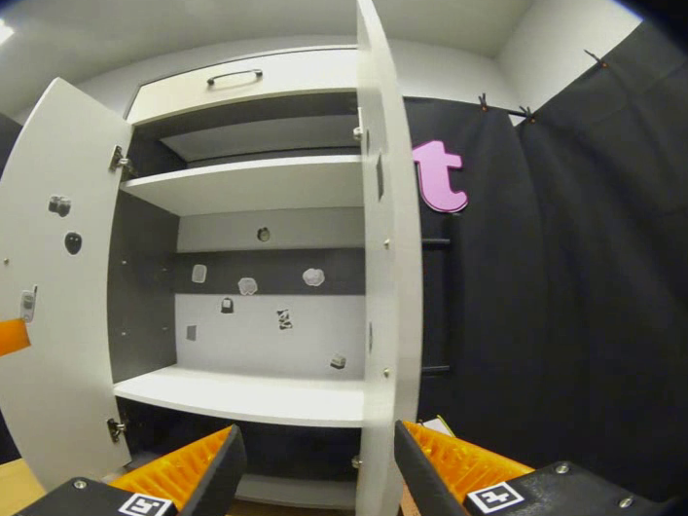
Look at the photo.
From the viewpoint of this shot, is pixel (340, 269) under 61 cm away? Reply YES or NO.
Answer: NO
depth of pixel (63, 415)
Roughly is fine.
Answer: about 28 cm
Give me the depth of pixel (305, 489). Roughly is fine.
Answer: about 41 cm
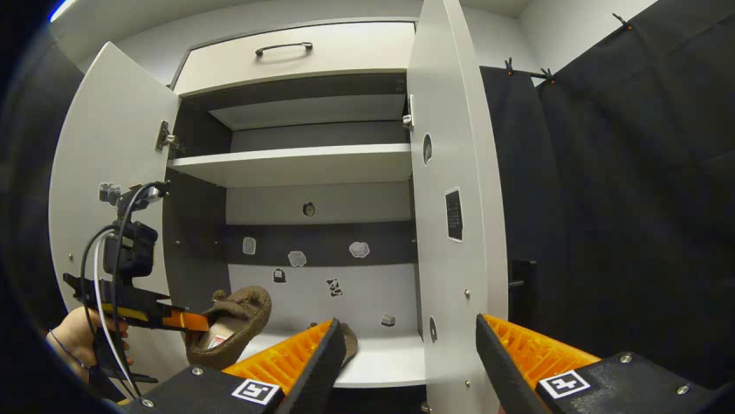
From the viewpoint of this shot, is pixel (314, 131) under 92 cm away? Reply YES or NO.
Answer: YES
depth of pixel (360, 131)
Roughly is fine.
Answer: about 73 cm
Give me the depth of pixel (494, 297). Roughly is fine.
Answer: about 14 cm
